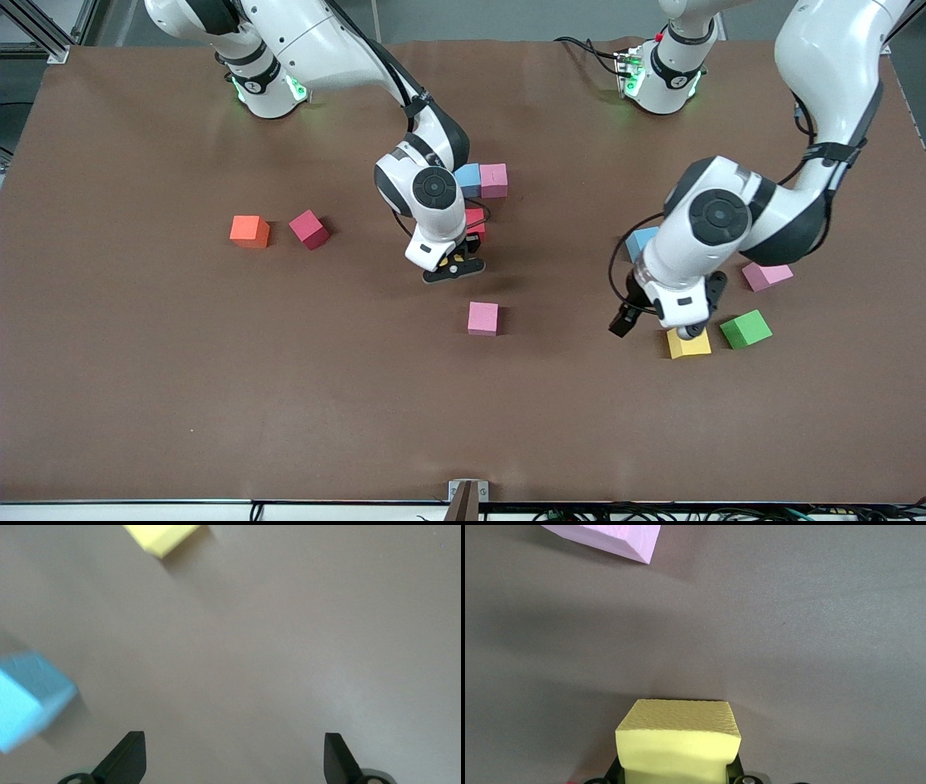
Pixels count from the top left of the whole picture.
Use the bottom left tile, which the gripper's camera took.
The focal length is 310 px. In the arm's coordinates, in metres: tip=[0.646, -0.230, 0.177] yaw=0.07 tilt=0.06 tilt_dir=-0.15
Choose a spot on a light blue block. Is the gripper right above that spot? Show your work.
Light blue block: at (28, 698)
Spot straight below the gripper: (235, 674)
Offset right in the image ≈ -0.191 m
Offset up in the image ≈ -0.004 m
Image right, in the arm's axes = (cos(yaw), sin(yaw)) = (cos(0.07), sin(0.07)) = (0.998, 0.070)
Image up, in the arm's axes = (-sin(yaw), cos(yaw)) = (-0.070, 0.998)
Move = offset right · image right + offset up · image up = -0.191 · (0.998, 0.070) + (-0.004) · (-0.070, 0.998) = (-0.190, -0.017) m
Goal = tip + move = (0.646, -0.230) + (-0.190, -0.017) = (0.456, -0.247) m
Distance to move = √((-0.190)² + (-0.017)²) = 0.191 m
Lined up (within 0.02 m)? 0.191 ≥ 0.02, so no
